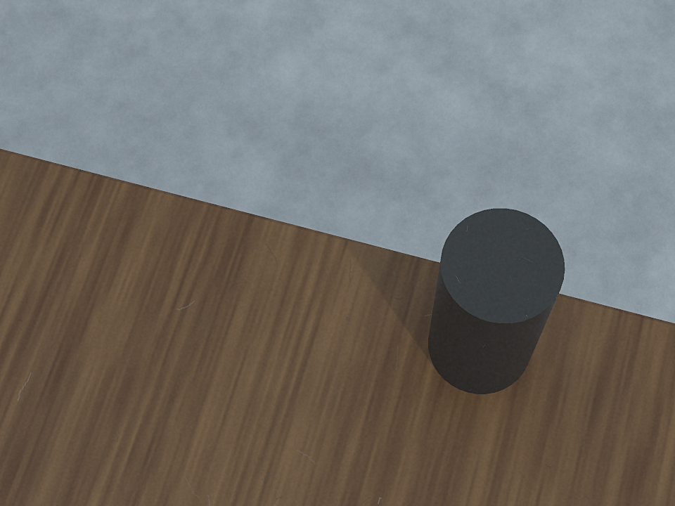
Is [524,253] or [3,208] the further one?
[3,208]

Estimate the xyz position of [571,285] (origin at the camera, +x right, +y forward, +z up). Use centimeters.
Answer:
(26.9, 139.2, -3.7)

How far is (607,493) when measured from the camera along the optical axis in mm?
466

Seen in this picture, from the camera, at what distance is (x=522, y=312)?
400 mm

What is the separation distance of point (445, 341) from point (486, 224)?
0.054 meters

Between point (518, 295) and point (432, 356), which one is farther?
point (432, 356)

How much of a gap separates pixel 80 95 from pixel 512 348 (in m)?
1.158

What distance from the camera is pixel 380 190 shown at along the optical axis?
4.728 ft

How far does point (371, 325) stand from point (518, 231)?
0.333 ft

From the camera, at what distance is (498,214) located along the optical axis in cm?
41.3

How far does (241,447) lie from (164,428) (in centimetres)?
3.2

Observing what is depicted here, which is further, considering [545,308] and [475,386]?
[475,386]

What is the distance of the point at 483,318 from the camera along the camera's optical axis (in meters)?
0.400

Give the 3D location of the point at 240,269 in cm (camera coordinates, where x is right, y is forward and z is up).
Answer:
(-4.0, 50.3, -0.7)

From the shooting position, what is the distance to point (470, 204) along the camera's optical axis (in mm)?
1432

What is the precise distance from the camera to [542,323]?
420mm

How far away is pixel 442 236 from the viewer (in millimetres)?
1418
